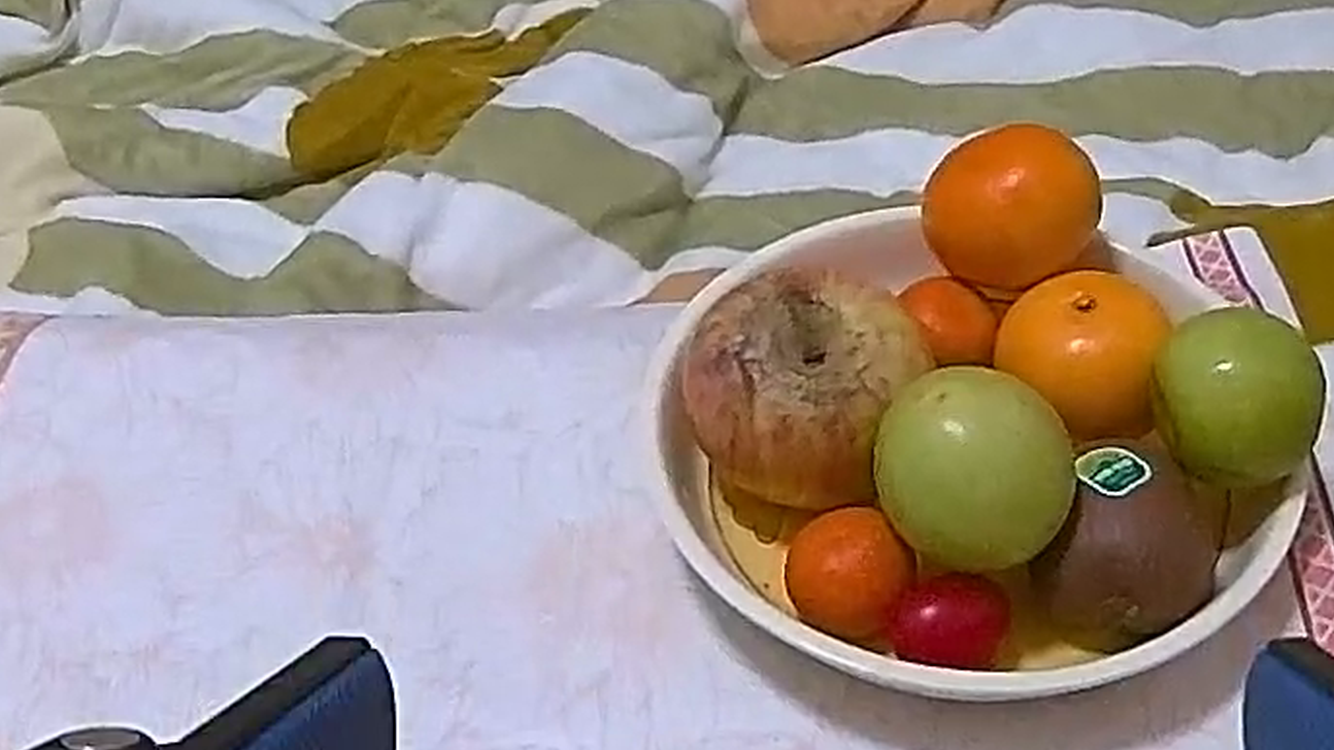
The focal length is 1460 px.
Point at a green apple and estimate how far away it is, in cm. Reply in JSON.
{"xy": [977, 455], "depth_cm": 37.0}
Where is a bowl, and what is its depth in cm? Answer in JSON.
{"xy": [717, 552], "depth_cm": 40.5}
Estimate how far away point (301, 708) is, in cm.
10.9
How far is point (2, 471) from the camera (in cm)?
45.0
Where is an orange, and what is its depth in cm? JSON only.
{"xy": [1008, 208], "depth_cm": 45.6}
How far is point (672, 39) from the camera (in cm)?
92.1
